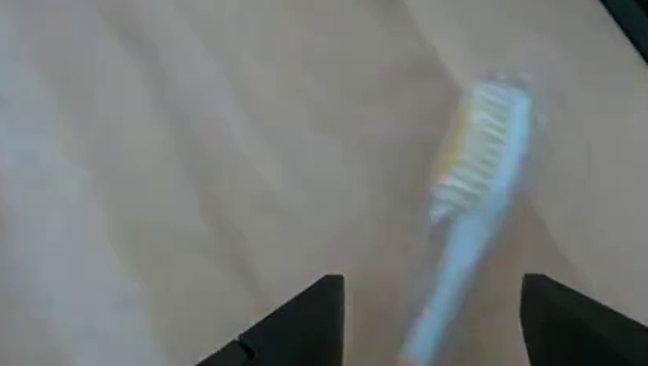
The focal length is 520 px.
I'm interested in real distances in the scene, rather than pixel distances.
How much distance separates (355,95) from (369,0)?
0.088 feet

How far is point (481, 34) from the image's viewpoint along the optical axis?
0.427 ft

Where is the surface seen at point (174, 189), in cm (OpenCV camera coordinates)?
(-3.7, 0.2, 13.6)

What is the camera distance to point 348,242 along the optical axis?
0.124m

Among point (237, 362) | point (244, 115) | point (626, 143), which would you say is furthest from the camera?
point (244, 115)

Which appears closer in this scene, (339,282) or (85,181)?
(339,282)

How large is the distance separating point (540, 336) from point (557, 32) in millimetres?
78

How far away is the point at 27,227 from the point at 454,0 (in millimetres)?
125

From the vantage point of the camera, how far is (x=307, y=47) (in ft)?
0.454

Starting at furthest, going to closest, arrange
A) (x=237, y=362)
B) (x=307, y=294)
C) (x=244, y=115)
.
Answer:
1. (x=244, y=115)
2. (x=307, y=294)
3. (x=237, y=362)

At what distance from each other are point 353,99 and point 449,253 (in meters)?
0.046

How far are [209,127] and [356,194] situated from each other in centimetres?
4.3

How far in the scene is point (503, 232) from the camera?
11.8 cm

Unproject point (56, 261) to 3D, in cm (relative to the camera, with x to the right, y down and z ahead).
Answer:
(-6.7, 2.0, 13.7)

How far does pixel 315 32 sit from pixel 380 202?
0.049 metres

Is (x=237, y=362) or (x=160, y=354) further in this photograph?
(x=160, y=354)

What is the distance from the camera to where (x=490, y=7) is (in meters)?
0.131

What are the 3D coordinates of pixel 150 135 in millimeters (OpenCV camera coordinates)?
(-44, -12, 141)

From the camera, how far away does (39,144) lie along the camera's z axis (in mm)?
146

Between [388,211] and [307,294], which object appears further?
[388,211]

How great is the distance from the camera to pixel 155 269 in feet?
0.433

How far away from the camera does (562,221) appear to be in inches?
4.56

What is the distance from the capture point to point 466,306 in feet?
0.380
